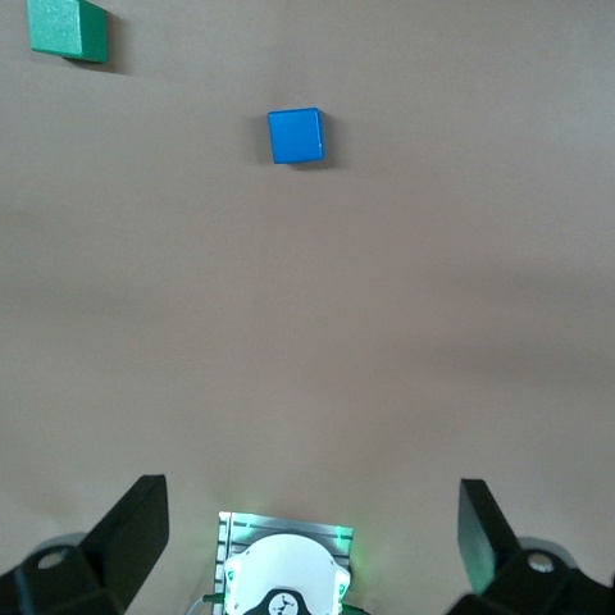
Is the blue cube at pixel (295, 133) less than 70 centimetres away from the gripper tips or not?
yep
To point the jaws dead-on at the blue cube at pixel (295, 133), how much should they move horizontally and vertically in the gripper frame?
4.1 centimetres to the left, 19.2 centimetres up
